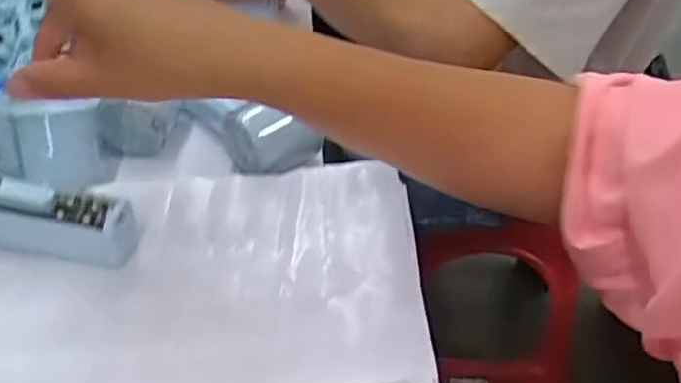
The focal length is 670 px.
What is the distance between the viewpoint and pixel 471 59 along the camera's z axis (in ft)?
1.573

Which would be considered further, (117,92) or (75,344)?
(75,344)

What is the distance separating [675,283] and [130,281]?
0.309 m

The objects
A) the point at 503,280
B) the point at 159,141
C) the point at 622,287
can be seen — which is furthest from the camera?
the point at 503,280

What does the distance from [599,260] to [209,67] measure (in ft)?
0.754

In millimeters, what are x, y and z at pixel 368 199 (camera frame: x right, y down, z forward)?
(20, 5, 462)

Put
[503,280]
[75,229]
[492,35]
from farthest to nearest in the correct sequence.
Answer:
[503,280]
[492,35]
[75,229]

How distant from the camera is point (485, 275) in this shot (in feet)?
5.114

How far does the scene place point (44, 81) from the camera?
33.4 cm

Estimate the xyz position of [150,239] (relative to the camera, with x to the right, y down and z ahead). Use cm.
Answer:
(-12.6, 3.2, 45.2)

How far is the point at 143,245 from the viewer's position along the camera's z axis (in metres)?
0.447

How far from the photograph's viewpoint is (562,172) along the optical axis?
362mm

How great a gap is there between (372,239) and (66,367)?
19.0cm

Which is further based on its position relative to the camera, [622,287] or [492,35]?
[492,35]

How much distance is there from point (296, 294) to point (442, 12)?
0.217 meters

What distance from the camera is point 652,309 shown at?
12.07 inches

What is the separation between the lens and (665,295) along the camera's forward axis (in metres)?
0.297

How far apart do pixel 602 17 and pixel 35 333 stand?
1.386 ft

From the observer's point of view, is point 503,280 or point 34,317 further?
point 503,280

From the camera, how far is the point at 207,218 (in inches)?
18.54

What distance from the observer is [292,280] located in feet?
1.356

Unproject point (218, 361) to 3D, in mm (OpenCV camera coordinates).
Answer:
(-67, 94, 374)

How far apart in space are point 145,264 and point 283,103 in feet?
0.548
